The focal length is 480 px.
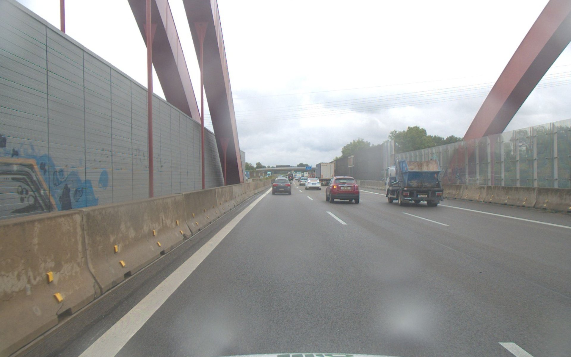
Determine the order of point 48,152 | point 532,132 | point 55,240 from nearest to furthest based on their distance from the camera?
point 55,240
point 48,152
point 532,132

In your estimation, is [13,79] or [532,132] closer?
[13,79]

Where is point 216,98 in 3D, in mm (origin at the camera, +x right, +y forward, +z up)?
(-4594, 30130, 4610)

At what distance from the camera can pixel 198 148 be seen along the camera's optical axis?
29.5m

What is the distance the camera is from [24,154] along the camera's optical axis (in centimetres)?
933

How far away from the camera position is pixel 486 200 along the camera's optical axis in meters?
29.8

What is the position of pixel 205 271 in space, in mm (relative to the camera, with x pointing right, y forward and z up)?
(-1392, 7903, -1499)

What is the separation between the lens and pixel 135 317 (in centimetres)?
520

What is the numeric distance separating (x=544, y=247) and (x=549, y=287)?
452 centimetres

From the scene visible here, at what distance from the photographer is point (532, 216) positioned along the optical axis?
771 inches

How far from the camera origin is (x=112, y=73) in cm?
1445

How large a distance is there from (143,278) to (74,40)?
7118mm

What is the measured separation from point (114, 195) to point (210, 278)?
8.29 metres

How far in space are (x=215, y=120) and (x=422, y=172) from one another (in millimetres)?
14251

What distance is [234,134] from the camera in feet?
111

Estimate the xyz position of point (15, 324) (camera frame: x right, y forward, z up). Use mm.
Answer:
(-2317, 4052, -1193)

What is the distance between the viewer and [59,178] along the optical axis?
1083cm

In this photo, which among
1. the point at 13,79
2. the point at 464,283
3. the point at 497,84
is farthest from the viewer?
the point at 497,84

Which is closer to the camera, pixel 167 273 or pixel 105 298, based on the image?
pixel 105 298

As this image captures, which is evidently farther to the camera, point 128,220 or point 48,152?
point 48,152

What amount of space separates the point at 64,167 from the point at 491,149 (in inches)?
1286

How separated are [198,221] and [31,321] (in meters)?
8.92

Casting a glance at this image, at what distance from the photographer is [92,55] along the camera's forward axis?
12.9m
